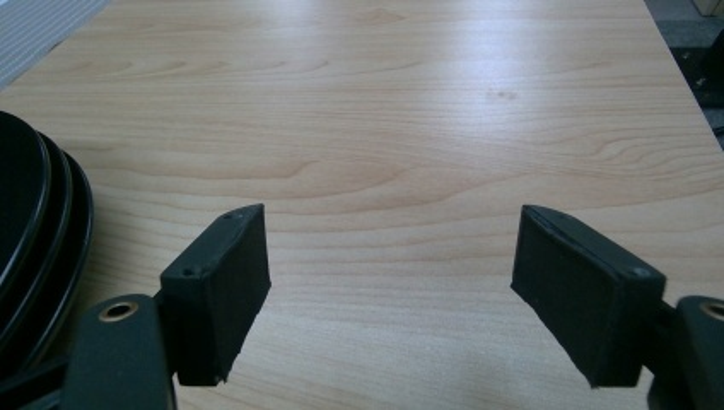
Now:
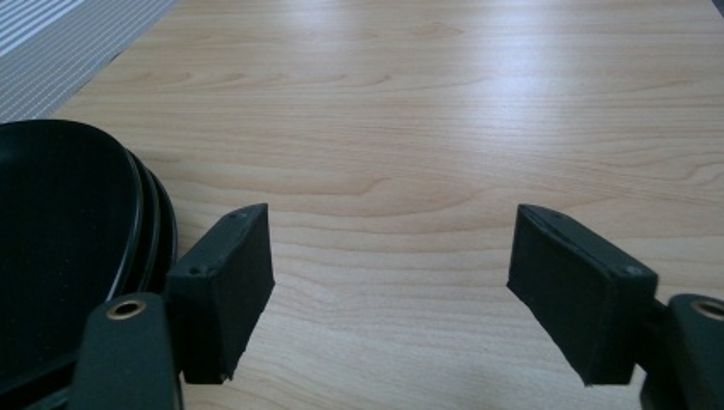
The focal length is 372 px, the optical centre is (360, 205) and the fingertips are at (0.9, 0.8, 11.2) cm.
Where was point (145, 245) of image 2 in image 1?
[51, 228]
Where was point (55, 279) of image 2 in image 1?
out of view
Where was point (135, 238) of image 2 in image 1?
[37, 222]
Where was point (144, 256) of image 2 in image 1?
[49, 240]
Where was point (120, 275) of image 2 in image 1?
[15, 258]
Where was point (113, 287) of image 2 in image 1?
[8, 270]
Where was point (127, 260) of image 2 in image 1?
[25, 243]
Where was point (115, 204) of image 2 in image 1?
[22, 189]
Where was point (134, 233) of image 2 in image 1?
[36, 216]
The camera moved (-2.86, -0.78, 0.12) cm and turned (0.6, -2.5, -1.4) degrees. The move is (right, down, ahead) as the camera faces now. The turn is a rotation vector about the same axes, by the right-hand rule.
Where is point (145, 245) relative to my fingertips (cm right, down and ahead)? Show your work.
Same point in image 1: (51, 228)
Lens distortion: small
Corrected for the turn = (51, 228) rotated by (-0.6, 2.5, 1.4) degrees = (77, 224)
Shift in x = 77 - 145 = -68 px
Pixels from centre = 77 - 360 = -283 px
Depth = (focal length × move right - pixels from centre × move ahead) / shift = (372 × (-2.86) - (-283) × 0.12) / (-68) = (-1063.92 - (-33.96)) / (-68) = -1029.96 / (-68) = 15.1 cm
Right of the camera = (x - centre x) × depth / focal length = (145 - 360) × 15.1 / 372 = -8.7 cm
Down from the camera = (y - centre y) × depth / focal length = (245 - 205) × 15.1 / 372 = 1.6 cm
Offset = (right, down, depth) - fingertips = (-8.7, 1.6, 15.1) - (0.9, 0.8, 11.2) = (-9.6, 0.8, 3.9) cm
Between the fingers? no
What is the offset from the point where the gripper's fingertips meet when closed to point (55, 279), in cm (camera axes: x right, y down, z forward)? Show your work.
Same point in image 1: out of view, so can't triangulate
Depth ≈ 15.1 cm
Right of the camera = (x - centre x) × depth / focal length = (55 - 360) × 15.1 / 372 = -12.4 cm
Down from the camera = (y - centre y) × depth / focal length = (279 - 205) × 15.1 / 372 = 3.0 cm
Offset = (right, down, depth) - fingertips = (-12.4, 3.0, 15.1) - (0.9, 0.8, 11.2) = (-13.3, 2.2, 3.9) cm
Between the fingers? no
